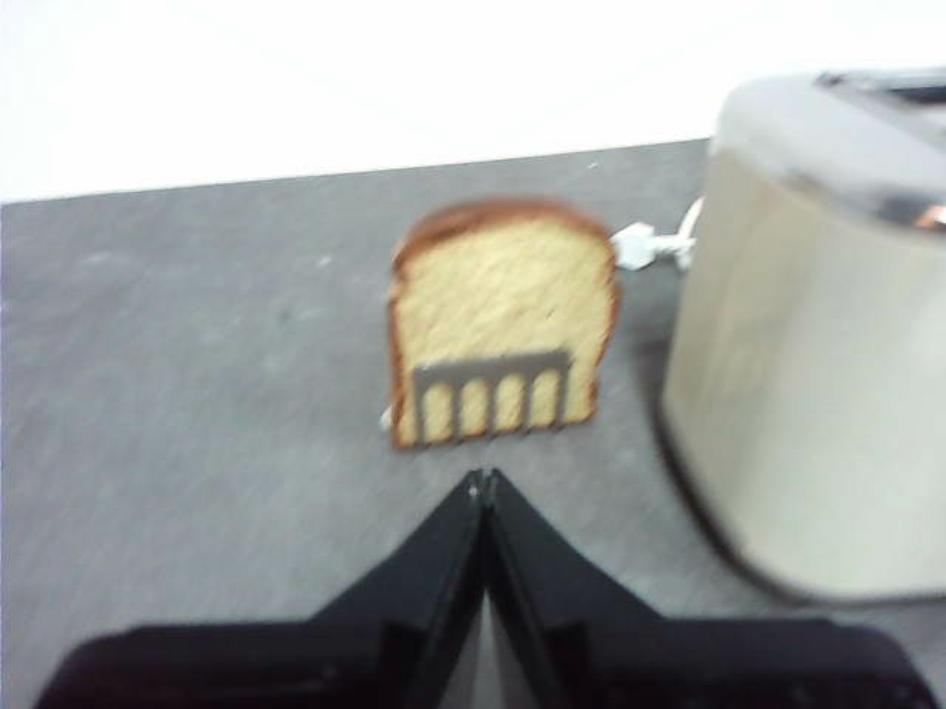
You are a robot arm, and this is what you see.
depth of the toaster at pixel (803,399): 233 millimeters
end effector to the bread axial: 178 millimeters
lateral correction for the toaster: Right
